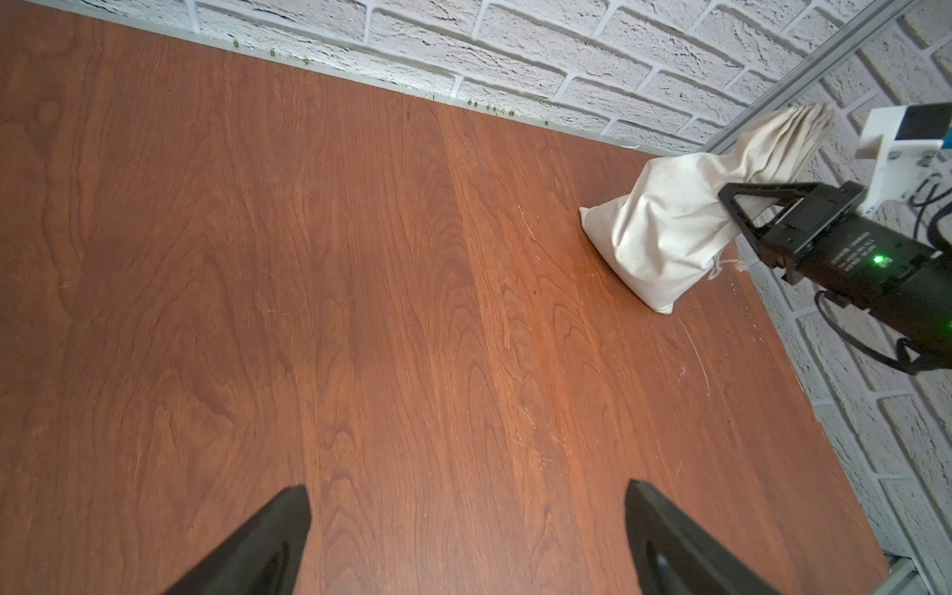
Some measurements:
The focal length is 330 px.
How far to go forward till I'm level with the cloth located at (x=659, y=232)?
The cloth located at (x=659, y=232) is 12.8 in ahead.
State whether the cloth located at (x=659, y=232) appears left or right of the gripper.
Looks like right.
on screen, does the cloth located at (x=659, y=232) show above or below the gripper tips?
The cloth located at (x=659, y=232) appears above the gripper tips in the image.
